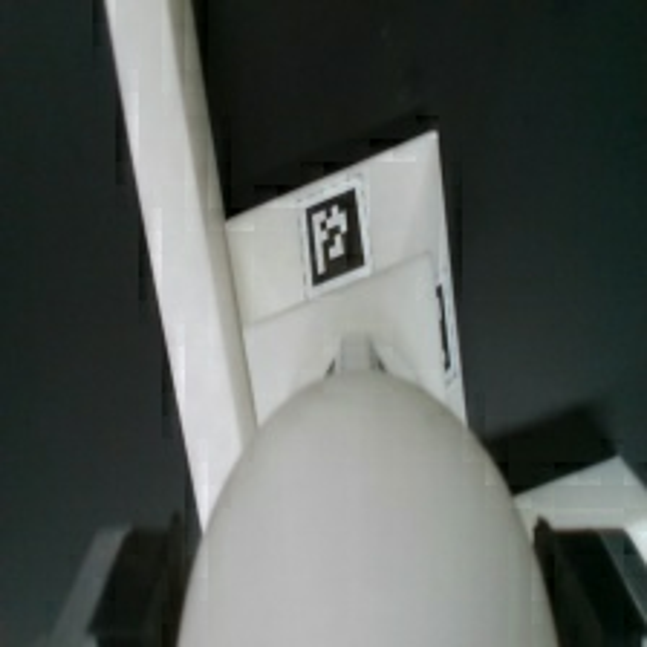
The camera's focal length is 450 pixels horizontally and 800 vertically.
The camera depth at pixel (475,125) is 18 cm.
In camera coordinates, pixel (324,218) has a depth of 18 cm.
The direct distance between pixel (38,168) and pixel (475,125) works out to 18 cm.
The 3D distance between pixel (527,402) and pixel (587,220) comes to 5 cm.
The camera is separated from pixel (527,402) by 20 cm.
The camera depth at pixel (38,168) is 19 cm.
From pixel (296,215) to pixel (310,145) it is 2 cm.
